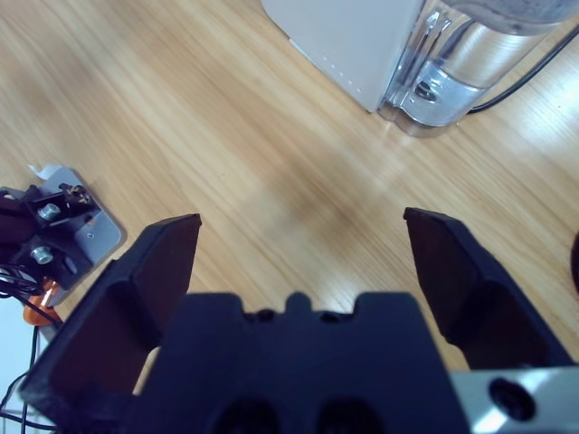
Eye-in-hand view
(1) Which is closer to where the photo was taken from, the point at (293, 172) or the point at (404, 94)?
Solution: the point at (404, 94)
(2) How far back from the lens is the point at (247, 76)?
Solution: 29.4 centimetres
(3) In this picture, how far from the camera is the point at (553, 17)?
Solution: 12.5 centimetres
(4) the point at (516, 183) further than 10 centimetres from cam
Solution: yes
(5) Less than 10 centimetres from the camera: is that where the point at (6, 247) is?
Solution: no
